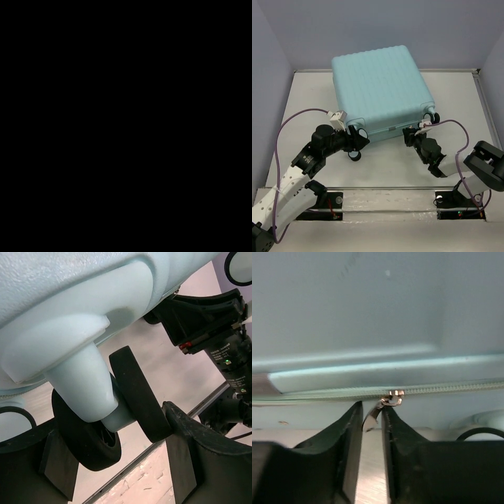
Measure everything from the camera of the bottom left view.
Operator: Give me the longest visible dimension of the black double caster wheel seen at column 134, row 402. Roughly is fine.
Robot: 0.05m
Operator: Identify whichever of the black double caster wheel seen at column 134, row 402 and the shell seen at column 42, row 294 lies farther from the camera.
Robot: The black double caster wheel
